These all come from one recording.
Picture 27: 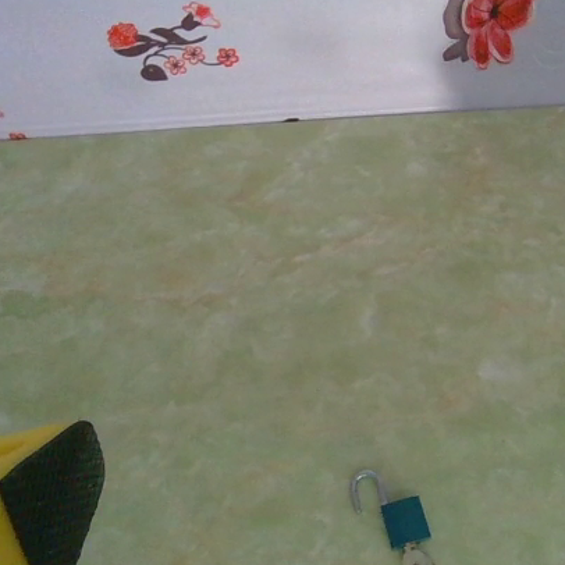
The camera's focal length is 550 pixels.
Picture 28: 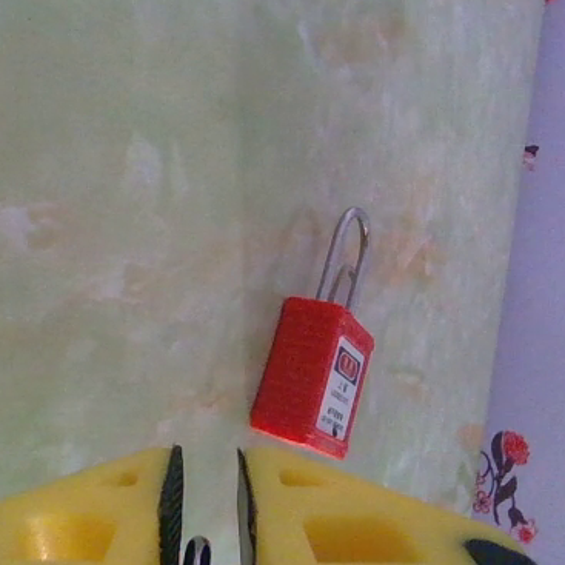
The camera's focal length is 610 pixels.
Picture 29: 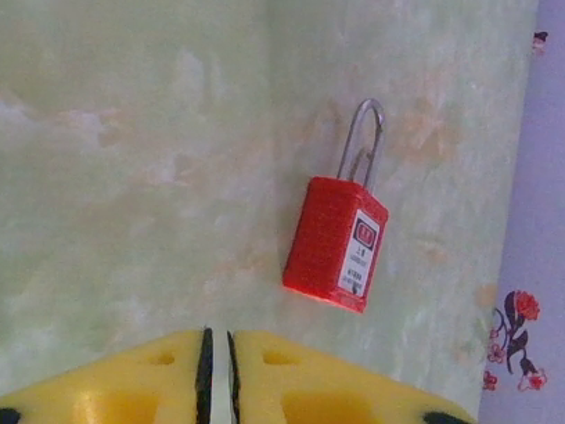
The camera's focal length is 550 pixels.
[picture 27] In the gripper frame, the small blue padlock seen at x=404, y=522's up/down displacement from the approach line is 229 mm down.
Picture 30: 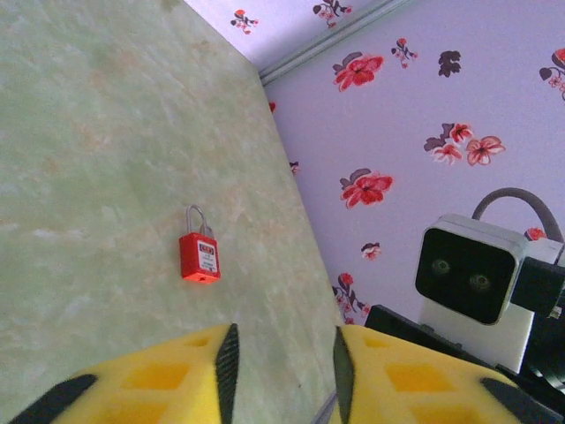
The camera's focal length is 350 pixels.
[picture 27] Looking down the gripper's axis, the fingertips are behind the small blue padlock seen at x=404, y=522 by 136 mm.
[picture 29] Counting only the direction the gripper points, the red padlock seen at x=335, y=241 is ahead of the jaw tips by 92 mm.
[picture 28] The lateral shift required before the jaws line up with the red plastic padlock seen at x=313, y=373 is 32 mm right.
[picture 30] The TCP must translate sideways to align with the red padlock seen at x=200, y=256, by 88 mm left.
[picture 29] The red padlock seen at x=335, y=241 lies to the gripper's right.
